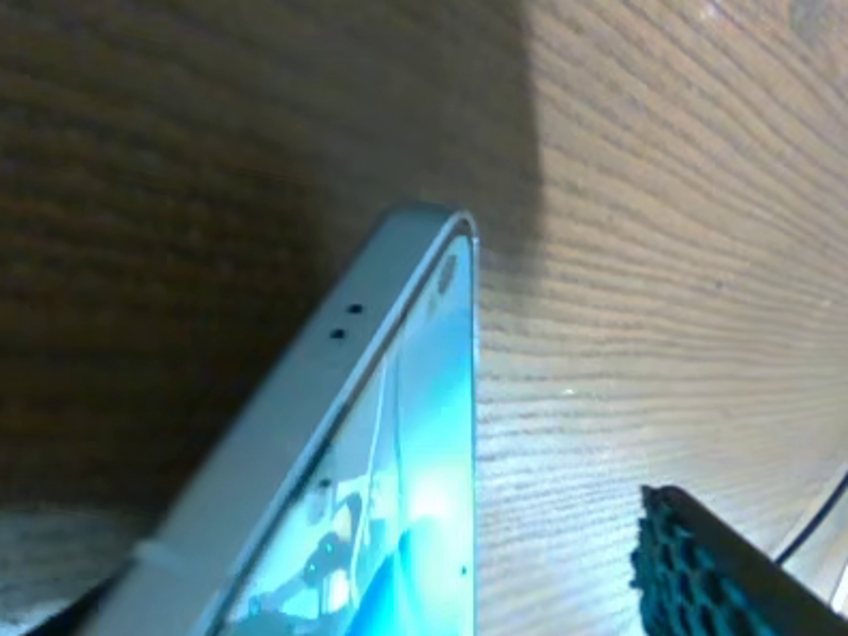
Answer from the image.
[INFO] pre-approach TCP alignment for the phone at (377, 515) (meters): 0.006 left and 0.018 up
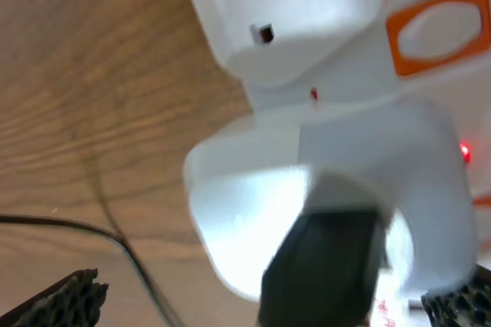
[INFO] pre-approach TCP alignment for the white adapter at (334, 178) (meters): 0.017 right and 0.042 up
